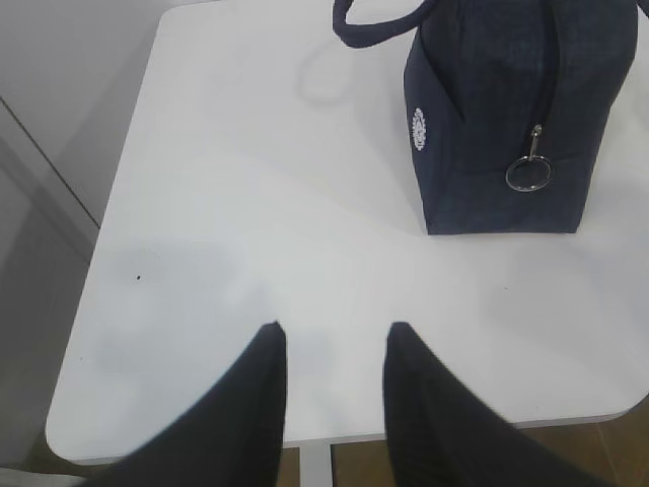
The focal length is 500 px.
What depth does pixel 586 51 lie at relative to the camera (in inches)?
11.89

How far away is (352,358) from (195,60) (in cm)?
41.7

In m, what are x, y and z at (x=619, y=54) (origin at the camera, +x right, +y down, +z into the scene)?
(0.176, -0.103, 0.301)

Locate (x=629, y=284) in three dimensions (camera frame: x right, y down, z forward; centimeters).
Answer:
(22.6, 4.3, 37.4)

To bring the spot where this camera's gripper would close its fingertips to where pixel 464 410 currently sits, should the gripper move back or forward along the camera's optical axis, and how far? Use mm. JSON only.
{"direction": "back", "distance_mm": 39}

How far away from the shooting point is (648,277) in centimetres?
37.3

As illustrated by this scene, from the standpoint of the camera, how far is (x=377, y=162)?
47.4cm

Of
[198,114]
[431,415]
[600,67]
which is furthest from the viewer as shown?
[198,114]

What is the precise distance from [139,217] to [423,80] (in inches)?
11.04

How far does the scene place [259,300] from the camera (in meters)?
0.40

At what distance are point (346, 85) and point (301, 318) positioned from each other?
0.910 ft

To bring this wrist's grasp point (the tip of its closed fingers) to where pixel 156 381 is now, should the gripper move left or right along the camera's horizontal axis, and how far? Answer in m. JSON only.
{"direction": "left", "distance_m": 0.126}

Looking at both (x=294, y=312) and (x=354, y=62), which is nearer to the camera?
(x=294, y=312)

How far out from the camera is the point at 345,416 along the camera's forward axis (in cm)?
34.0

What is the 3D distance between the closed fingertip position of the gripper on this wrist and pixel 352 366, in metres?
0.25

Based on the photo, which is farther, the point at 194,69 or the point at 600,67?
the point at 194,69

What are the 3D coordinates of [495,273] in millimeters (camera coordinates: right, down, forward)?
(134, 36, 393)

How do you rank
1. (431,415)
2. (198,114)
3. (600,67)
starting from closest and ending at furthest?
(431,415) < (600,67) < (198,114)

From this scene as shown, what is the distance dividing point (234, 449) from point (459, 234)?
1.216ft

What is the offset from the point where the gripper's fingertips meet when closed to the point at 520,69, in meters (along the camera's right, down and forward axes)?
(0.117, -0.128, 0.186)

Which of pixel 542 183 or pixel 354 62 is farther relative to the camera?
pixel 354 62

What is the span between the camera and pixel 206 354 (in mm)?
378

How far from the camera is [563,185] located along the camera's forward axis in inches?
14.33

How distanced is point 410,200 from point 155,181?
24.7 centimetres

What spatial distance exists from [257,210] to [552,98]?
257mm

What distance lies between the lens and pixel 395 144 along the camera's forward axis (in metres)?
0.49

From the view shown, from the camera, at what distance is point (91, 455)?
0.34 meters
